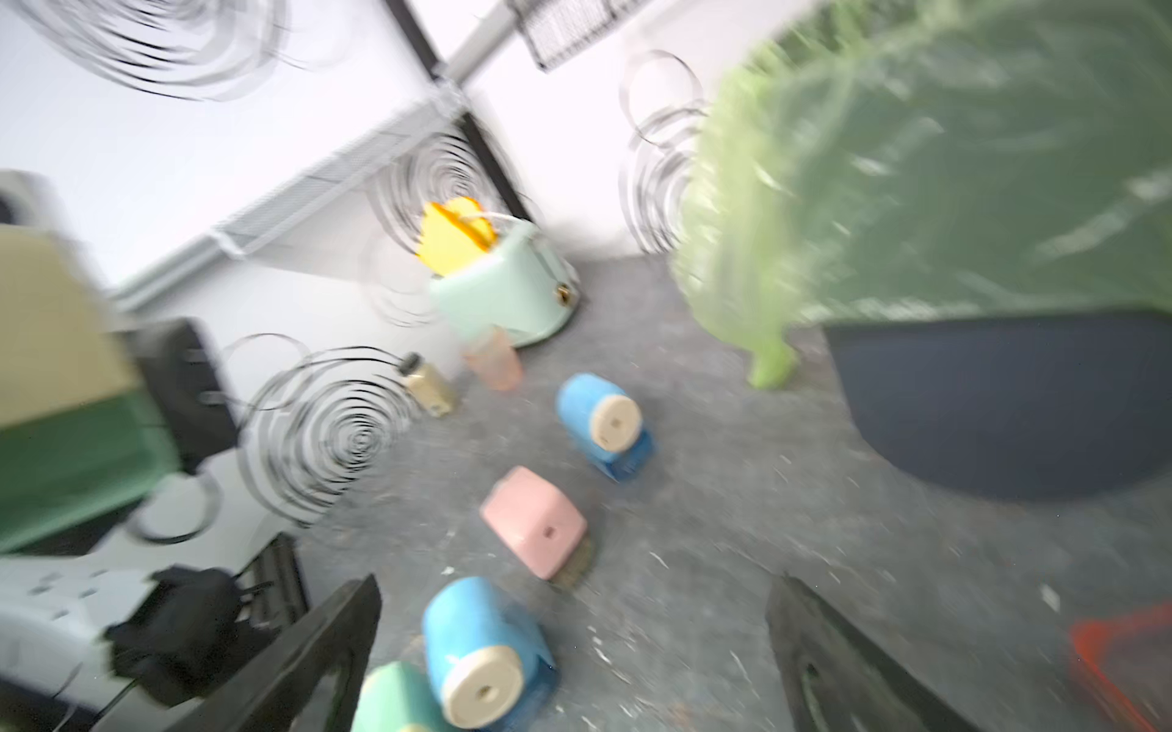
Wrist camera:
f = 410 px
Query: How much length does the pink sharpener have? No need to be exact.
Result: 8cm
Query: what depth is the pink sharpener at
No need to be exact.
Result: 31cm
